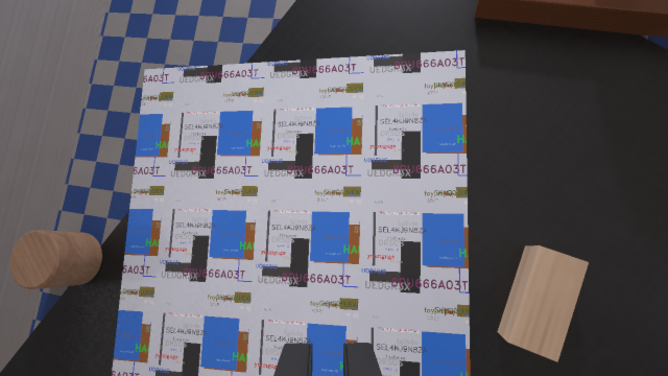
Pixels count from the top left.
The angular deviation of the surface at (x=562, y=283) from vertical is 90°.
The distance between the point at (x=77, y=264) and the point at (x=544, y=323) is 25.6cm.
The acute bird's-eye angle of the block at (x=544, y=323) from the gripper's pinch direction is 69°.
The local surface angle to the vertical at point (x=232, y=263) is 90°.
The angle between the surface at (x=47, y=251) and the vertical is 90°.
